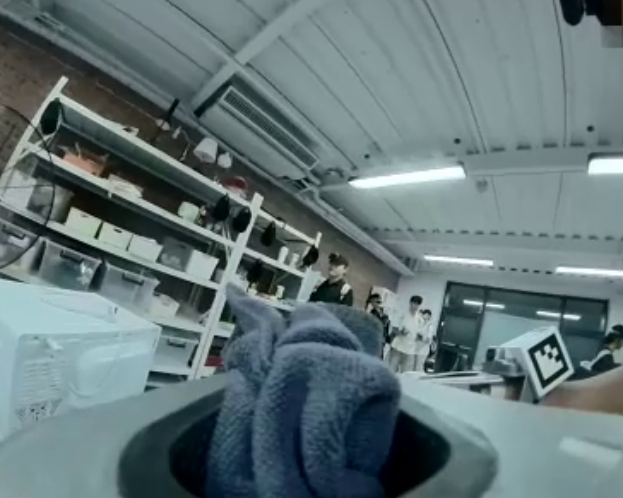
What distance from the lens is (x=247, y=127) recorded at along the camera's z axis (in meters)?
2.400

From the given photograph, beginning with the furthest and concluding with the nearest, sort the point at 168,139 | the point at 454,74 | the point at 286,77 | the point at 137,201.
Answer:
the point at 168,139, the point at 286,77, the point at 137,201, the point at 454,74

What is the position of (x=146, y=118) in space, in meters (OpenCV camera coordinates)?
(-1.678, -1.321, 2.179)

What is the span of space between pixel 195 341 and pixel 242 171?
1.999m

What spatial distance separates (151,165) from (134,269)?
0.977 m

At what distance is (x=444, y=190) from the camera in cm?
303.6

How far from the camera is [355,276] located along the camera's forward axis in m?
4.963

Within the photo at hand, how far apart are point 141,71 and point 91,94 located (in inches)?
26.33

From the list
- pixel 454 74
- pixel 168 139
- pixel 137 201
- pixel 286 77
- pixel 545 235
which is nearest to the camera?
pixel 454 74

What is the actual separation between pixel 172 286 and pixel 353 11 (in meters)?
2.842

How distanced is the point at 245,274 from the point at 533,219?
3.734 metres

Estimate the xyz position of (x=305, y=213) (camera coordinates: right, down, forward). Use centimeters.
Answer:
(-9.0, -54.7, 387.2)

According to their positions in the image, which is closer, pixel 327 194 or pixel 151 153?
pixel 151 153

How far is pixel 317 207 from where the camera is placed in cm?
385.0

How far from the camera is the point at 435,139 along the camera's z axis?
223.1 centimetres

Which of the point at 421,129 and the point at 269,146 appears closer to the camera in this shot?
the point at 421,129

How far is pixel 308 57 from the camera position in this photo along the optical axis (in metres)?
1.755

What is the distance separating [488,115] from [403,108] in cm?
72.5

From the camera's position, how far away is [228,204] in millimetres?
2229

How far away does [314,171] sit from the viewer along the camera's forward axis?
137.08 inches

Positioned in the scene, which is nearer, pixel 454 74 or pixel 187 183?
pixel 454 74

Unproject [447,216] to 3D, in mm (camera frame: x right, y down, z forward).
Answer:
(2060, -487, 3634)

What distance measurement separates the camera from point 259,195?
8.177ft
